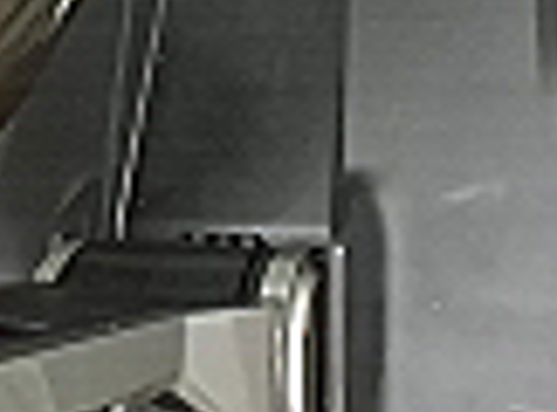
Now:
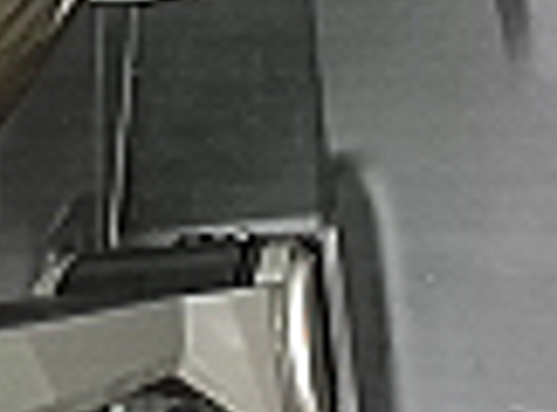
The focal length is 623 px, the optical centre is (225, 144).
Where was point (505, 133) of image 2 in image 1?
[527, 172]
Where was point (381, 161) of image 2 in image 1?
[397, 185]
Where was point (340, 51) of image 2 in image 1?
[369, 66]
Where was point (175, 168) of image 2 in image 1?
[187, 159]
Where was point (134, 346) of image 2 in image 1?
[132, 365]
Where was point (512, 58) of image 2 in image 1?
[544, 95]
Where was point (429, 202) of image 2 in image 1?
[441, 232]
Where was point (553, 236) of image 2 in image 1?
out of view
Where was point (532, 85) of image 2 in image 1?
out of view
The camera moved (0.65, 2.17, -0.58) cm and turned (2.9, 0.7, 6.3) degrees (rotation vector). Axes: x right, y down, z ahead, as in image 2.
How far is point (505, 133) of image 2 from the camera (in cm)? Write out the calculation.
Same point in image 1: (527, 172)
Lens distortion: small
With the camera's turn undone = (527, 172) rotated by (-2.9, -0.7, -6.3) degrees = (521, 171)
Disparity in y = 171 − 133 = 38 px
Pixels from centre = 171 − 144 = 27 px
Depth = (focal length × move down − pixels from centre × move ahead) / disparity = (623 × 2.17 − 27 × (-0.58)) / 38 = (1351.91 − (-15.66)) / 38 = 1367.57 / 38 = 36.0 cm
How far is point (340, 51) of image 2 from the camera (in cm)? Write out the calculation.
Same point in image 1: (369, 66)
Lens distortion: small
With the camera's turn undone = (369, 66) rotated by (-2.9, -0.7, -6.3) degrees = (353, 83)
Disparity in y = 83 − 51 = 32 px
Pixels from centre = 83 − 144 = -61 px
Depth = (focal length × move down − pixels from centre × move ahead) / disparity = (623 × 2.17 − (-61) × (-0.58)) / 32 = (1351.91 − 35.38) / 32 = 1316.53 / 32 = 41.1 cm
